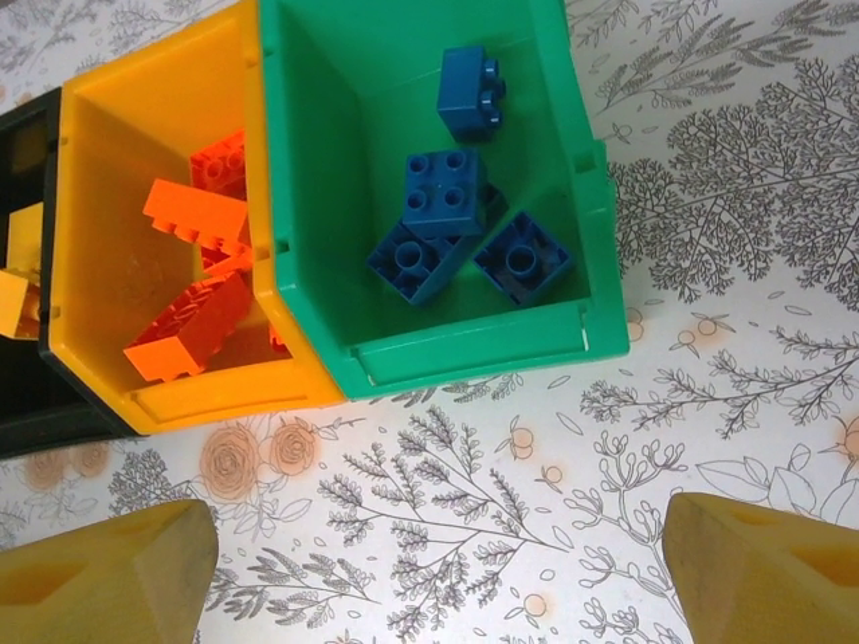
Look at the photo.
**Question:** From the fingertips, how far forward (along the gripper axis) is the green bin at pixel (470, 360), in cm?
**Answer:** 11.4cm

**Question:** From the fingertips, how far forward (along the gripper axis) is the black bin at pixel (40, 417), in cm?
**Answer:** 16.2cm

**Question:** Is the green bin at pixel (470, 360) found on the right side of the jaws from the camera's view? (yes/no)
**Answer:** yes

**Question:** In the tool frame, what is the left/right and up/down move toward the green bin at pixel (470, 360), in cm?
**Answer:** 1.4cm to the right, then 3.1cm down

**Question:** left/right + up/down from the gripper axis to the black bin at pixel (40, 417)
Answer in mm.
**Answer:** 210mm to the left, then 92mm down

